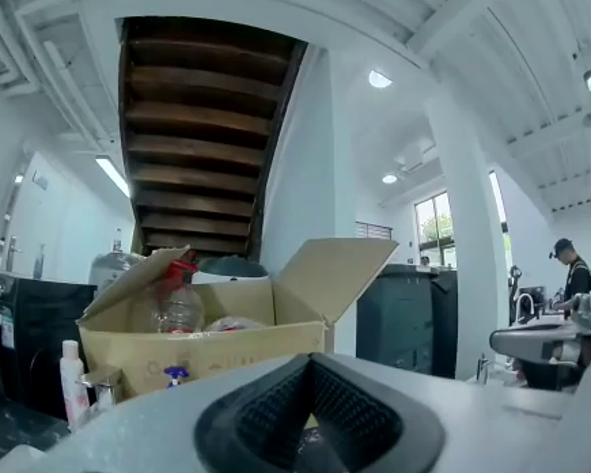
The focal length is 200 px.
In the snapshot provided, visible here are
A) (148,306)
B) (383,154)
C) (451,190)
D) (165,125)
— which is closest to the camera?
(148,306)

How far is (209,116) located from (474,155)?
1836 millimetres

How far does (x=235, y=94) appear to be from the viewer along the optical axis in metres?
1.34

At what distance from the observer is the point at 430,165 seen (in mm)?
4914

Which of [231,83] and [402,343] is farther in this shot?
[231,83]

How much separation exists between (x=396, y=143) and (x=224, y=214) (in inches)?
165.52

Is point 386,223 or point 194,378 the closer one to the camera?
point 194,378

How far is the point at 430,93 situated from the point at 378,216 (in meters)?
4.62

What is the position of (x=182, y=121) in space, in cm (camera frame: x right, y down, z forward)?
(-85.2, -88.4, 137.0)

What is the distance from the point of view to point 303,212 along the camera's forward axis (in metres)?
1.14

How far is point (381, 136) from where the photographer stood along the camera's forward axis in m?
4.13

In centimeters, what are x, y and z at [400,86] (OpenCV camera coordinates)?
(75.0, -112.7, 124.6)

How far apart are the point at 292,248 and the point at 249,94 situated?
3.774 ft

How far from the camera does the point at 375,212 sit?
5621 mm

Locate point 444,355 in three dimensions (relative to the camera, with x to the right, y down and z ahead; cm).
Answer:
(98.0, 76.3, 101.8)

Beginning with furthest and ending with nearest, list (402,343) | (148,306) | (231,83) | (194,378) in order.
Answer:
(231,83)
(402,343)
(148,306)
(194,378)

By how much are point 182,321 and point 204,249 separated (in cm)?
177.2

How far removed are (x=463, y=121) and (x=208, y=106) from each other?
1.84 m

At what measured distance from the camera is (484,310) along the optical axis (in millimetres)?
797

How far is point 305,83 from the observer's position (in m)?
1.45

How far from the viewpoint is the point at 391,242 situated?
0.48 metres

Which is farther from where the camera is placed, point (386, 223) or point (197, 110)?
point (386, 223)

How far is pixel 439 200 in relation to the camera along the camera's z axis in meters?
4.78
